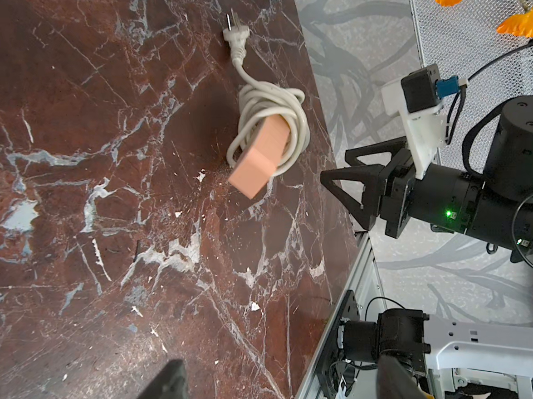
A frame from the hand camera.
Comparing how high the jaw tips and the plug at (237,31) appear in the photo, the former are lower.
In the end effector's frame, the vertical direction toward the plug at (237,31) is up.
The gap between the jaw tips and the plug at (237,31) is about 39.2 cm.
